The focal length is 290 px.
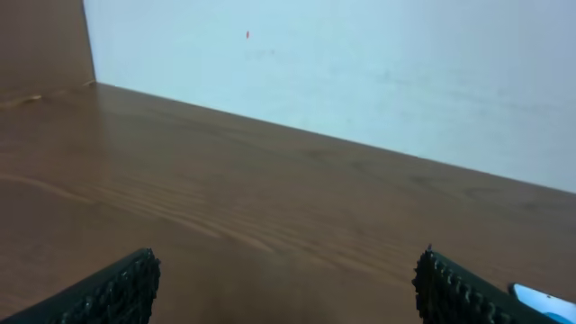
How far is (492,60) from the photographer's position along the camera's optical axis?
19.90 inches

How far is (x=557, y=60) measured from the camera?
19.23 inches

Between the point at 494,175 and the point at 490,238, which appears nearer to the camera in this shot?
the point at 490,238

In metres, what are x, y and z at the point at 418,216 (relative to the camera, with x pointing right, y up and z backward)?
(0.186, -0.079, -0.425)

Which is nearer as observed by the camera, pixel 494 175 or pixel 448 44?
pixel 448 44

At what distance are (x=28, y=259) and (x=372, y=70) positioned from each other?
21.71 inches

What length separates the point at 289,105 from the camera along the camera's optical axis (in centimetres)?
60.9

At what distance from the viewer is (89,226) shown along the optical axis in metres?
0.311

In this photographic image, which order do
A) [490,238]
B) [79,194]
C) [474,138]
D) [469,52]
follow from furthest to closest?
[474,138] > [469,52] > [490,238] > [79,194]

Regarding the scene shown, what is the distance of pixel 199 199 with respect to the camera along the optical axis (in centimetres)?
37.8

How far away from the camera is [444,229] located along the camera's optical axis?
1.339ft

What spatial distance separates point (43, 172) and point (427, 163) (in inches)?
24.91

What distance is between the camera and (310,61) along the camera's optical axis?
56.2cm

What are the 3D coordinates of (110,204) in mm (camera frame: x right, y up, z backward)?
(-213, -50, -344)

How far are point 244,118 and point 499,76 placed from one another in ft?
1.599

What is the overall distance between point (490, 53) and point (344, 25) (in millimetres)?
256

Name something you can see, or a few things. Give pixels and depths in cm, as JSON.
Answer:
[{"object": "bare table", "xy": [271, 181], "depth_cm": 44.1}]

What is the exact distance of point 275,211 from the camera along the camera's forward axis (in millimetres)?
383
